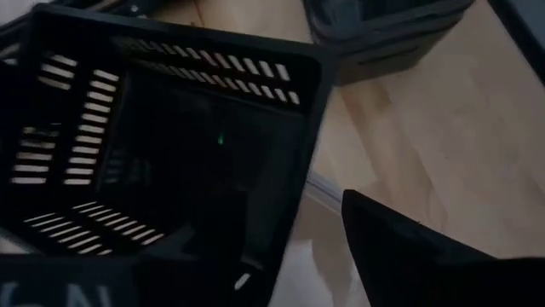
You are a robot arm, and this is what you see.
The camera's distance to pixel (404, 115) is greater than its distance to pixel (311, 58) by 0.225 m.
Pixel (147, 228) appears at a camera distance of 0.166 m.
The distance separating pixel (89, 182) and pixel (529, 230) is roughly 0.394 m.
Pixel (529, 230) sits 0.274 m from the camera.
In this photo, of pixel (89, 182) and pixel (389, 205), the more distant one is pixel (389, 205).
In this image, the depth of pixel (524, 34) is roughly 0.309 m.
The 3D distance between pixel (524, 34) and pixel (311, 58) comes to 0.360 m.
